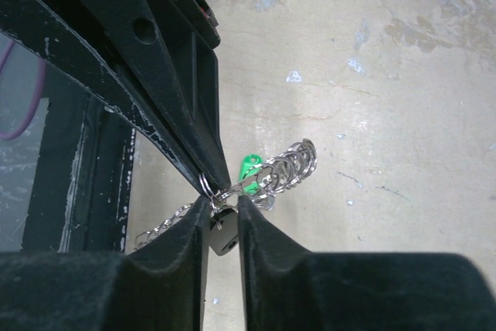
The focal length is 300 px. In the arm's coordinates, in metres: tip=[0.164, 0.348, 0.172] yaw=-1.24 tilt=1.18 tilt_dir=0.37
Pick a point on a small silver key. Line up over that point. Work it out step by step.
Small silver key: at (222, 233)
Spot straight below the gripper: (241, 229)
Offset right in the image ≈ -0.001 m
Offset up in the image ≈ -0.015 m
Image right, in the arm's axes = (cos(yaw), sin(yaw)) = (cos(-1.24), sin(-1.24)) = (0.325, -0.946)
Image up, in the arm's axes = (-sin(yaw), cos(yaw)) = (0.946, 0.325)
Move = offset right * image right + offset up * image up = -0.001 * (0.325, -0.946) + (-0.015) * (0.946, 0.325) = (-0.015, -0.004) m
Target = tip + move = (0.164, 0.348) + (-0.015, -0.004) = (0.149, 0.344) m
Distance to move = sqrt((-0.015)^2 + (-0.004)^2) = 0.016 m
Lined up before moving (within 0.02 m)? 0.016 < 0.02, so yes
